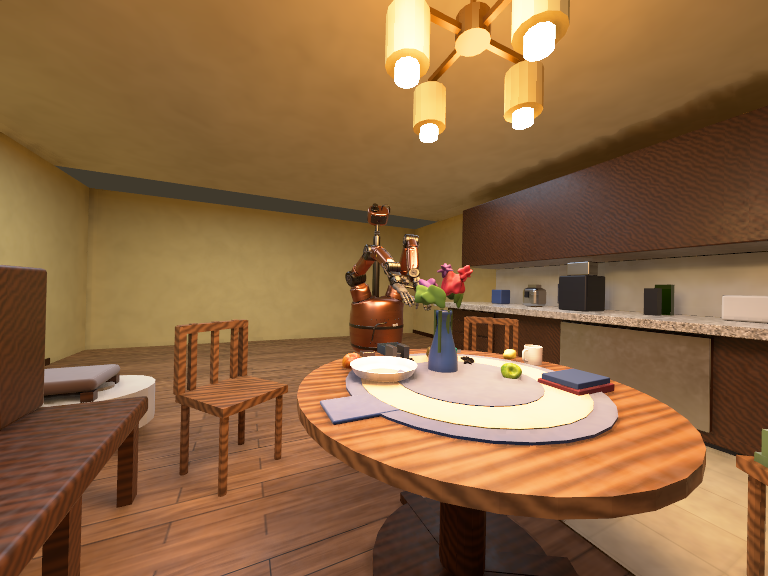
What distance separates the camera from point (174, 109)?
8.639 ft

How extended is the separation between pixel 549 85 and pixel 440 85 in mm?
1430

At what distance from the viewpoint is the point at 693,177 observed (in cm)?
228.6

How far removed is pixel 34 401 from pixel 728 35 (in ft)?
13.884

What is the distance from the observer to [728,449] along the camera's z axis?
6.654 ft

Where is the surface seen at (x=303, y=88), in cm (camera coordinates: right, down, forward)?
(-64.1, -158.8, 231.8)

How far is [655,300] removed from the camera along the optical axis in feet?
8.731

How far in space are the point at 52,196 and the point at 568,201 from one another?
21.491 ft

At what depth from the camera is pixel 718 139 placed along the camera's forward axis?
2169 mm

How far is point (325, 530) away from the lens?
1340mm

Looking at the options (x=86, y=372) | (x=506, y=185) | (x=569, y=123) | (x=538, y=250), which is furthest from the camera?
(x=506, y=185)

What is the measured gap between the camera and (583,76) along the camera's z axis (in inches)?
83.60

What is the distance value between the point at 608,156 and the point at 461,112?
6.704ft

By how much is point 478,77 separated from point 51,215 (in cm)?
551.6

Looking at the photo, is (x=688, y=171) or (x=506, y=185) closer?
(x=688, y=171)

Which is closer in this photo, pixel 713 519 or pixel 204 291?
pixel 713 519

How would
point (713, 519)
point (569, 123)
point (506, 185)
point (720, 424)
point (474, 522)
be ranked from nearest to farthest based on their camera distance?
point (474, 522)
point (713, 519)
point (720, 424)
point (569, 123)
point (506, 185)

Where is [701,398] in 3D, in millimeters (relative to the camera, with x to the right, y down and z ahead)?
(2306, 803, 2114)

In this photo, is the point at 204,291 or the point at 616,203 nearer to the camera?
the point at 616,203

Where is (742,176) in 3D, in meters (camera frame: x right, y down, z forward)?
(2.537, -0.789, 2.060)

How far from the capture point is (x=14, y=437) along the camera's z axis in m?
1.110

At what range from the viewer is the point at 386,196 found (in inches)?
195.62

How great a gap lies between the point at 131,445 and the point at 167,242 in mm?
4966
